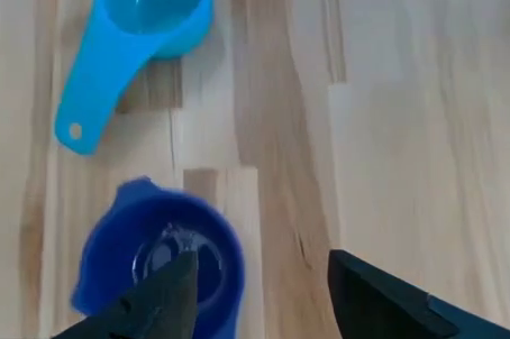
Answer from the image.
Taken left-right from the claw, the blue measuring cup at (139,29) is located 64 millimetres to the left.
The axial distance from the jaws to the blue measuring cup at (139,29) is 133 millimetres.
For the arm to point straight at the blue measuring cup at (139,29), its up/down shift in the gripper's own frame is 76 millimetres up.
